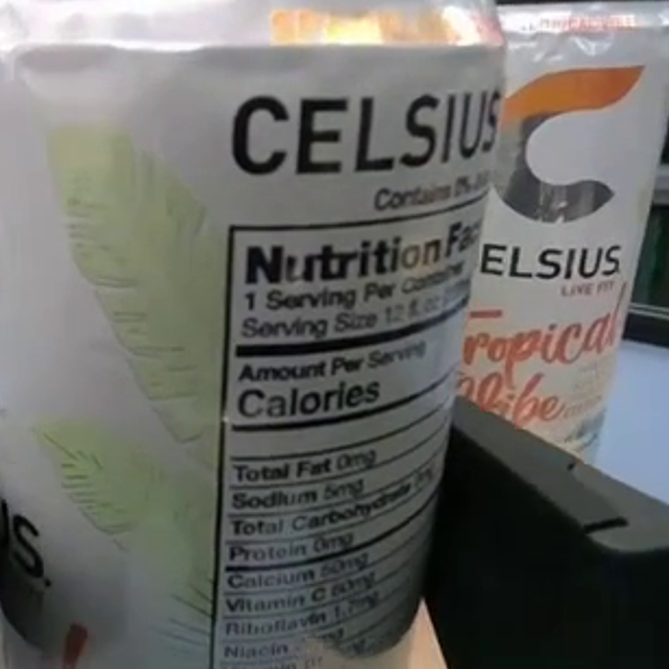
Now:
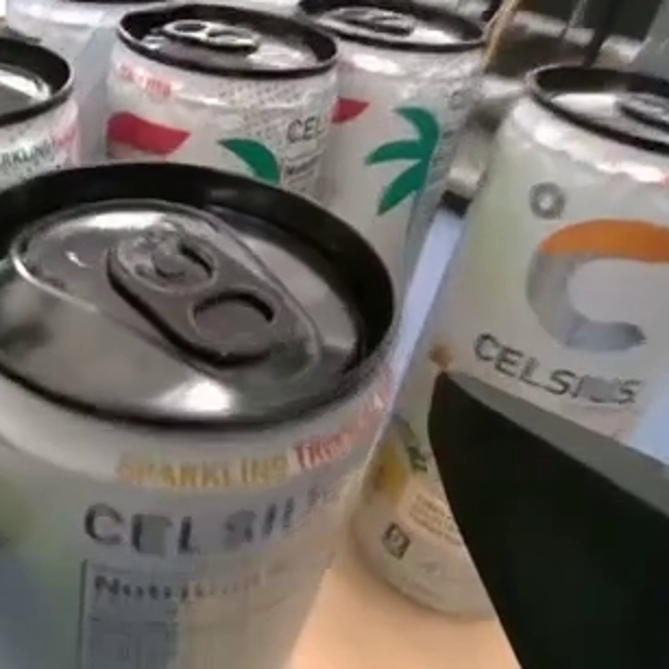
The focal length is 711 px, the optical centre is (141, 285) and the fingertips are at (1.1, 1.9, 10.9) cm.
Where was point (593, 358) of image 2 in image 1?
[572, 228]
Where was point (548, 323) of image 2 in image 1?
[520, 206]
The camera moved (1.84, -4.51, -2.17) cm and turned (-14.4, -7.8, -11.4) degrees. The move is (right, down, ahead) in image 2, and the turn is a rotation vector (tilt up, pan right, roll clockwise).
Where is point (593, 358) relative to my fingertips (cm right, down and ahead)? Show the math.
Match in image 1: (572, 228)
Lens distortion: small
Without the rotation = (572, 228) rotated by (14.4, 7.8, 11.4) degrees = (761, 138)
Shift in y = 138 − 358 = -220 px
Pixels from centre = 138 − 285 = -147 px
Depth = (focal length × move down − pixels from centre × move ahead) / shift = (711 × (-4.51) − (-147) × (-2.17)) / (-220) = (-3206.61 − 318.99) / (-220) = -3525.6 / (-220) = 16.0 cm
Right of the camera = (x − centre x) × depth / focal length = (593 − 141) × 16.0 / 711 = 10.2 cm
Down from the camera = (y − centre y) × depth / focal length = (358 − 285) × 16.0 / 711 = 1.6 cm
Offset = (right, down, depth) − fingertips = (10.2, 1.6, 16.0) − (1.1, 1.9, 10.9) = (9.1, -0.3, 5.1) cm
Between the fingers? no
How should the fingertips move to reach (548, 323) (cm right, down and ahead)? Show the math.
Match in image 1: (520, 206)
Lens distortion: small
Without the rotation = (520, 206) rotated by (14.4, 7.8, 11.4) degrees = (708, 101)
Shift in y = 101 − 323 = -222 px
Pixels from centre = 101 − 285 = -184 px
Depth = (focal length × move down − pixels from centre × move ahead) / shift = (711 × (-4.51) − (-184) × (-2.17)) / (-222) = (-3206.61 − 399.28) / (-222) = -3605.89 / (-222) = 16.2 cm
Right of the camera = (x − centre x) × depth / focal length = (548 − 141) × 16.2 / 711 = 9.3 cm
Down from the camera = (y − centre y) × depth / focal length = (323 − 285) × 16.2 / 711 = 0.9 cm
Offset = (right, down, depth) − fingertips = (9.3, 0.9, 16.2) − (1.1, 1.9, 10.9) = (8.2, -1.0, 5.3) cm
Between the fingers? no
